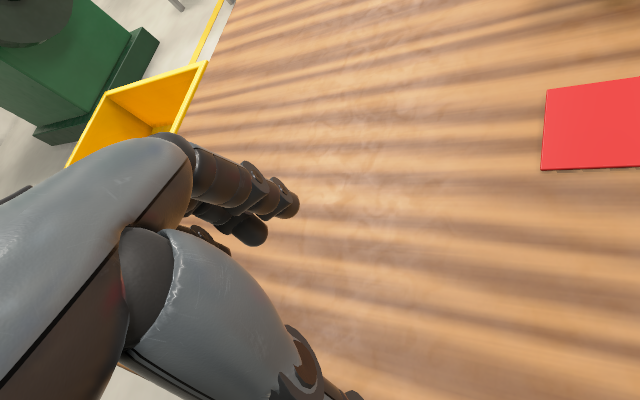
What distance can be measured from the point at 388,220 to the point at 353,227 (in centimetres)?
4.7

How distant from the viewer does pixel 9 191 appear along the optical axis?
3.84m

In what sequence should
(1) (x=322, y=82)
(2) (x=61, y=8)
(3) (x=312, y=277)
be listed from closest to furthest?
(3) (x=312, y=277), (1) (x=322, y=82), (2) (x=61, y=8)

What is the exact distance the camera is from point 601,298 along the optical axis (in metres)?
0.34

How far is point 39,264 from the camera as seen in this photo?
2.47 inches

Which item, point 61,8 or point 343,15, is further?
point 61,8

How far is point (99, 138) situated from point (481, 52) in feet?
7.86

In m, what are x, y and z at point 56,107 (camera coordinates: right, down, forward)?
(-1.949, -0.684, 3.064)

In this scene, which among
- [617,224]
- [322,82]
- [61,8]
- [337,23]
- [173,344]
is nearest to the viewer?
[173,344]

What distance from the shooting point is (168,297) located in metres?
0.08

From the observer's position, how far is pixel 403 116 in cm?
54.8

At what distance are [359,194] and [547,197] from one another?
0.701 feet

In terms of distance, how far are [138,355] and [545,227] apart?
0.40 m

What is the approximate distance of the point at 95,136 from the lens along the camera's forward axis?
238.0 centimetres

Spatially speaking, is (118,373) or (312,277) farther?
(118,373)

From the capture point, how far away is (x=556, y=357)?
34.1 cm

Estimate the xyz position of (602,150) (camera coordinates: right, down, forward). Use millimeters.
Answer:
(265, -46, 389)

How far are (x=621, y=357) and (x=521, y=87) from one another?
291 millimetres

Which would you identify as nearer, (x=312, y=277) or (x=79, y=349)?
(x=79, y=349)

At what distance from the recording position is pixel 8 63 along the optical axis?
262.4 centimetres

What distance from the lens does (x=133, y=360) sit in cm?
8.2

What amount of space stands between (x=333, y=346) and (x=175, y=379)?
0.39 metres

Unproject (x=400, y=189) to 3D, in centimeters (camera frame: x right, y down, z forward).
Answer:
(9.7, -1.3, 50.0)
